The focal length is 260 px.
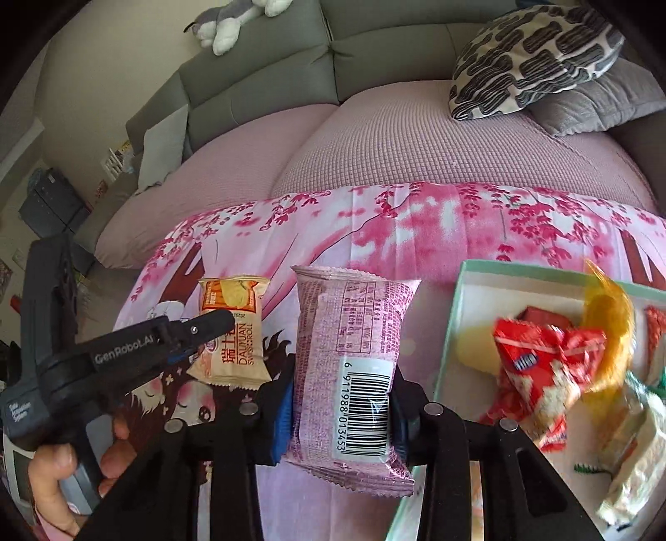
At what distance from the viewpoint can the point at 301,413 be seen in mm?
88

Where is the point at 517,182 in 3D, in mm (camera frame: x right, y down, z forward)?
(222, -138, 238)

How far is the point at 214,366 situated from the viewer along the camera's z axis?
178 mm

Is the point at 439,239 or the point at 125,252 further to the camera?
the point at 125,252

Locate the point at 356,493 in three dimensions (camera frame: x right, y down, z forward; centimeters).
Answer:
(1.3, 14.1, 14.1)

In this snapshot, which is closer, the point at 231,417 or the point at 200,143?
the point at 231,417

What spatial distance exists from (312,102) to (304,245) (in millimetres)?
725

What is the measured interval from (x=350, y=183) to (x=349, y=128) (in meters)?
0.18

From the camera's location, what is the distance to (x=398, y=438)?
7.4 cm

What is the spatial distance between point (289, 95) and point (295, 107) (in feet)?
0.17

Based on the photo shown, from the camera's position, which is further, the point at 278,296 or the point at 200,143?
the point at 200,143

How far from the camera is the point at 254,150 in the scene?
0.57 m

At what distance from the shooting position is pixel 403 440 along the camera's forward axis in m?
0.07

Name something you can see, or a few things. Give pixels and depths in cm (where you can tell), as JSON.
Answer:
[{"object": "plush toy", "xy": [233, 21]}, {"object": "barcode", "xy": [366, 413], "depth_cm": 8.4}, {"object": "patterned pillow", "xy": [532, 54]}, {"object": "yellow wrapper", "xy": [607, 308]}, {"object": "pale green box", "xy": [458, 300], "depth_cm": 17.2}, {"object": "red wrapped snack", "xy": [537, 357], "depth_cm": 8.8}]

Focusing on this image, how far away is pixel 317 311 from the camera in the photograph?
0.11m

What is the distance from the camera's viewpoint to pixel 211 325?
15.7 centimetres

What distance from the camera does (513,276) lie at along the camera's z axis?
0.17m

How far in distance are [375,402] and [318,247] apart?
209 mm
